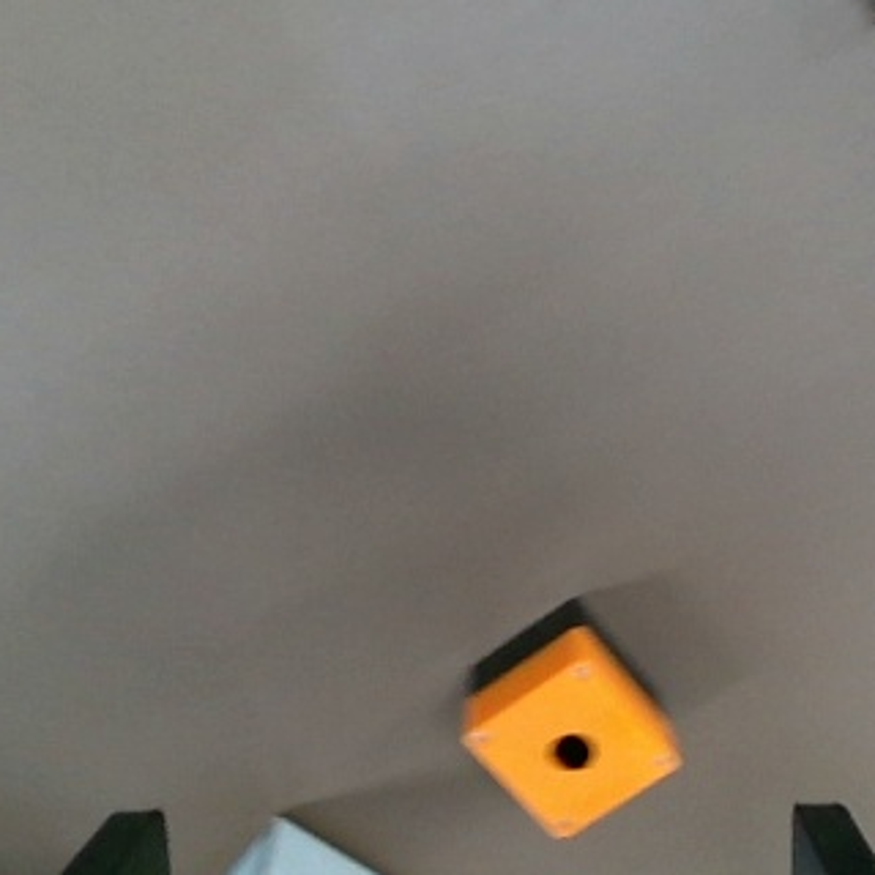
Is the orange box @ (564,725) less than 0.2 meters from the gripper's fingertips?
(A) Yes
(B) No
B
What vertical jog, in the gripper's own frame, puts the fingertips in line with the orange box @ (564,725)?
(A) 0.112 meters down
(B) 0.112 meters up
A
